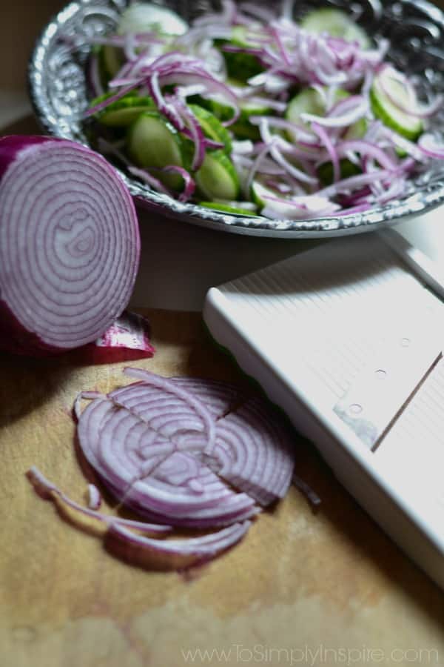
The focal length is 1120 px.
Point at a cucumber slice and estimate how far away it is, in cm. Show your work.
Position in the image: (318, 109)
Edges: (288, 104), (366, 124)
Span in the image = √((366 − 288)² + (124 − 104)²) = 81 px
Real span ≈ 4.0 cm
Distance from the camera = focal length × real span / span in the image = 1120 × 4.0 / 81 = 55.3 cm
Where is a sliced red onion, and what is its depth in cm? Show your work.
Position in the image: (179, 462)
Edges: (32, 468), (292, 464)
Span in the image = √((292 − 32)² + (468 − 464)²) = 260 px
Real span ≈ 10.2 cm
Distance from the camera = focal length × real span / span in the image = 1120 × 10.2 / 260 = 43.9 cm
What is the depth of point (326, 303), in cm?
48.4
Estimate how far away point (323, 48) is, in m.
0.564
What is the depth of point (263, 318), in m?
0.471
